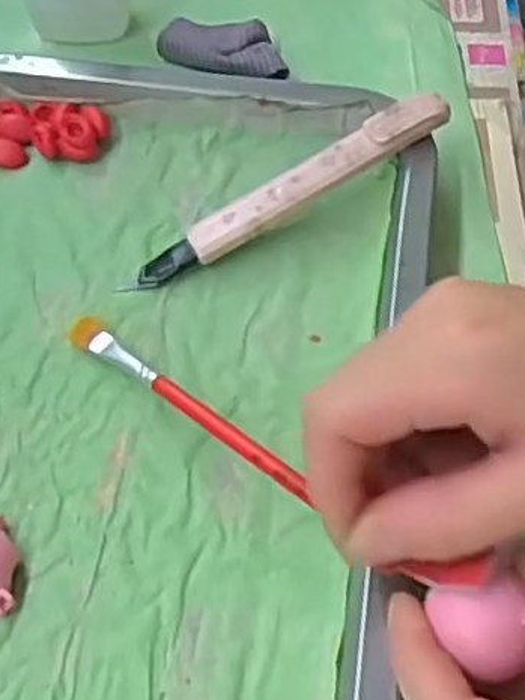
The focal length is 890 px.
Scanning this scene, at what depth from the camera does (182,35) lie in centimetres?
38.6

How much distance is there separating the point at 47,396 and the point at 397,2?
0.250 meters

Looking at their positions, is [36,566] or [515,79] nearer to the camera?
[36,566]

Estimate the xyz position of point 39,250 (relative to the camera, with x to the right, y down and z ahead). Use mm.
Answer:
(-82, -38, 338)

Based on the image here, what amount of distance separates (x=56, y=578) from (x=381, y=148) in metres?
0.185

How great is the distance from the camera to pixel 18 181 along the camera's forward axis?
0.356 meters

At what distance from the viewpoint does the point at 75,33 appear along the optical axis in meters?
0.402

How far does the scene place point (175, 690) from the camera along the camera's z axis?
0.254m

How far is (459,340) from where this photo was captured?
0.663 ft

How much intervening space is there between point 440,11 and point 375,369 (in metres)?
0.262

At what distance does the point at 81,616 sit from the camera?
0.877 ft

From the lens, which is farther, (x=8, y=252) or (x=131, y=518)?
(x=8, y=252)

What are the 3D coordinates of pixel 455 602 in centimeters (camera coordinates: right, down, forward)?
(4.8, 6.2, 22.3)

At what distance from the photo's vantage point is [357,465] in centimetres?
21.6

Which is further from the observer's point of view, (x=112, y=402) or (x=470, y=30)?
(x=470, y=30)

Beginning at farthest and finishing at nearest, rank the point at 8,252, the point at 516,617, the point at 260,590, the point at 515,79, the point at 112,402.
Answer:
the point at 515,79 → the point at 8,252 → the point at 112,402 → the point at 260,590 → the point at 516,617

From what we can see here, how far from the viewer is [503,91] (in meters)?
0.380

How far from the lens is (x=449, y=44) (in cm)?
39.5

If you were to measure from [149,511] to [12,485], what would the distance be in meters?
0.044

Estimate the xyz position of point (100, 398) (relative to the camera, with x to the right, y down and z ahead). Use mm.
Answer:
(-54, 15, 306)

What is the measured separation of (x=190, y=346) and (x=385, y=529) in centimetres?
11.9

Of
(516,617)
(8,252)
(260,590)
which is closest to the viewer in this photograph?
(516,617)

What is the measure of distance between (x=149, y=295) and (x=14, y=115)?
0.104m
